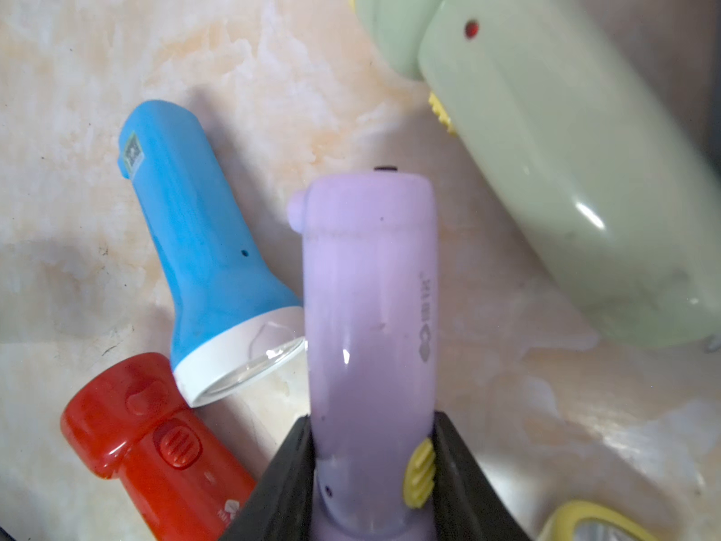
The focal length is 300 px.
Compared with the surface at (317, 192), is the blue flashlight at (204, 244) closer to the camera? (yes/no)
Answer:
No.
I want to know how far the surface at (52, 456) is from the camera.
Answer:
24.0 cm.
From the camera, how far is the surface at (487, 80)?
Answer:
6.9 cm.
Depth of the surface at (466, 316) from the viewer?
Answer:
10.6 cm.
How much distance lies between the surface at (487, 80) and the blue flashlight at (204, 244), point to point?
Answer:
10.4 cm.
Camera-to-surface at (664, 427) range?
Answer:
8.5 cm.
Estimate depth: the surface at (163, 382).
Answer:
14.8 cm.
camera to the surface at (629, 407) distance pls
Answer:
8.8 cm.
